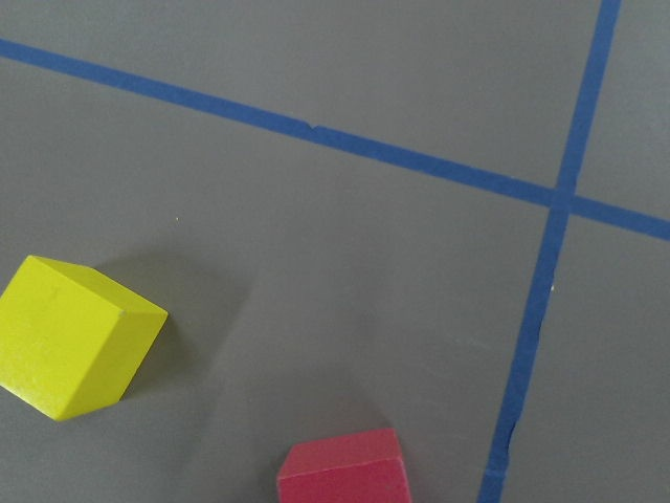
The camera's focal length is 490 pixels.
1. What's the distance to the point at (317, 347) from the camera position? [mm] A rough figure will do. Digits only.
241
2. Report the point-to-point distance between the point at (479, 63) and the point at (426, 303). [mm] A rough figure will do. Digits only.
130
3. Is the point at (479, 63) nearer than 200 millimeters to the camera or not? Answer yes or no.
no
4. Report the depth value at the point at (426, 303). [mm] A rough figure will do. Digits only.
241
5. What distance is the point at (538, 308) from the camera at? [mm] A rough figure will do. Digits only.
238
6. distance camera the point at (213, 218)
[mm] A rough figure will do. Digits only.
254
